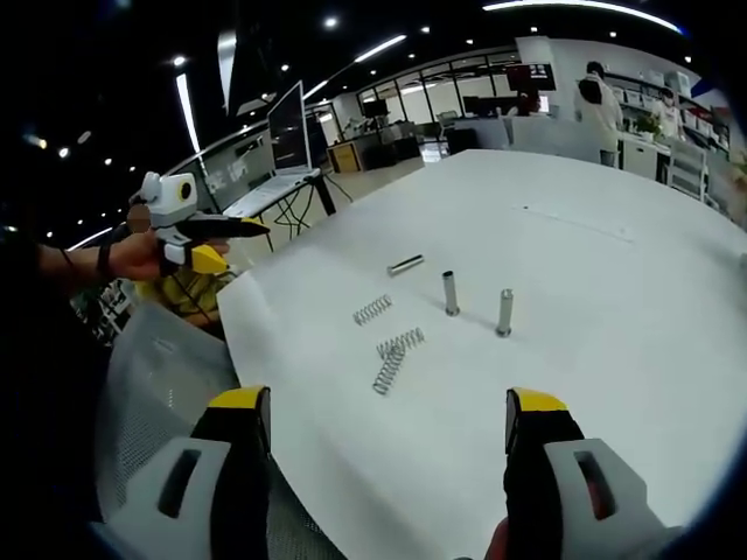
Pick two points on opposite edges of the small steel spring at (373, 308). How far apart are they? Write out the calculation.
True span ≈ 5.7 cm
Endpoints: (354, 321), (390, 298)
Span in the image = √((390 − 354)² + (321 − 298)²) = 43 px
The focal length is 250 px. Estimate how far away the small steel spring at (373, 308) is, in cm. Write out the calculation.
Distance = focal length × true span / span in the image = 250 × 5.7 / 43 = 33.1 cm
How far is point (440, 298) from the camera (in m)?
0.315
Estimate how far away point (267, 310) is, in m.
0.404
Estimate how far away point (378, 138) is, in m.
4.515
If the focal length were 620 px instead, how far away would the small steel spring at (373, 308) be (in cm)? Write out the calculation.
Distance = focal length × true span / span in the image = 620 × 5.7 / 43 = 82.2 cm
